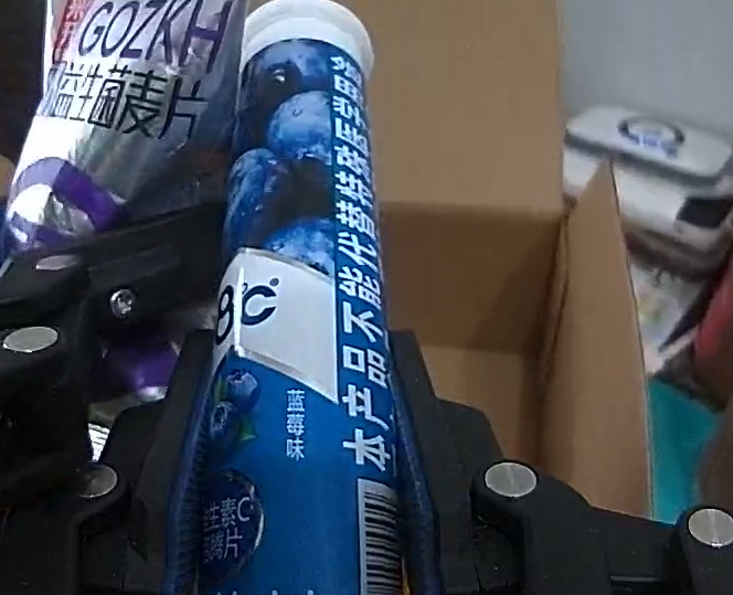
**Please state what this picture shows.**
The picture shows a black gripper holding a blue tube decorated with blueberries, with a silver and purple package and an open cardboard box nearby.

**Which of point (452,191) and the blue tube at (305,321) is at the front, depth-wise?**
blue tube at (305,321)

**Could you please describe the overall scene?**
A black mechanical gripper holds a blue cylindrical tube with a white cap, blueberry images and Chinese text on its label. To the left is a shiny silver and purple package, and behind the tube is an open cardboard box. On the right, beyond the box, there are a white object with a dark oval marking, a teal surface and other blurry items in front of a pale grey background.

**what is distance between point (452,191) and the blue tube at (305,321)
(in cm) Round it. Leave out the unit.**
17

